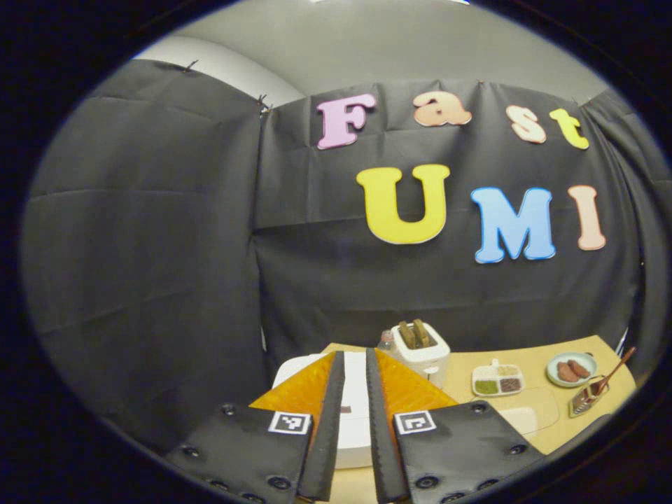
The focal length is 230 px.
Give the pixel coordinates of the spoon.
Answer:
(602,383)

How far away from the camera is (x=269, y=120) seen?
109.7 cm

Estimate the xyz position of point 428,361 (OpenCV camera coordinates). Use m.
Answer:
(0.231, 0.318, 0.470)

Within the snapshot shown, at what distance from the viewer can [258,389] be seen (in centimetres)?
87.5

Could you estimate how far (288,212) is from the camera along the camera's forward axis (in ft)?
3.289

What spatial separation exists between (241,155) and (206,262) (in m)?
0.635

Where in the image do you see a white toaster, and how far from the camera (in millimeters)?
[421, 346], 538 millimeters

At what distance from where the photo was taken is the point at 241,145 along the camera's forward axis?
974 millimetres

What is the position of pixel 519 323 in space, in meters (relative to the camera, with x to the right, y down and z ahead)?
(0.744, 0.335, 0.642)

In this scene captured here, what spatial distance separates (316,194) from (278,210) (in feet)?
0.682

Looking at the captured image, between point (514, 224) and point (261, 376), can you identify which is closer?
point (514, 224)

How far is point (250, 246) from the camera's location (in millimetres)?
1027

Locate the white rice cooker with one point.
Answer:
[294,367]

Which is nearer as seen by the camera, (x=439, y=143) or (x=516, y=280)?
(x=516, y=280)

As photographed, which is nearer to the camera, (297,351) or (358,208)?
(358,208)

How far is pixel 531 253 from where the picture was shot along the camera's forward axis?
2.044 feet

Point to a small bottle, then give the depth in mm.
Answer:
(387, 341), 560 mm

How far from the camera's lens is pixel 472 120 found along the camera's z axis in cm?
67.4

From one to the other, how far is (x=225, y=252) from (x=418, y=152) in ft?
3.088

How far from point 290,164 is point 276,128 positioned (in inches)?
13.70

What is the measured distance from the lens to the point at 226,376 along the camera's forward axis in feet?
2.460
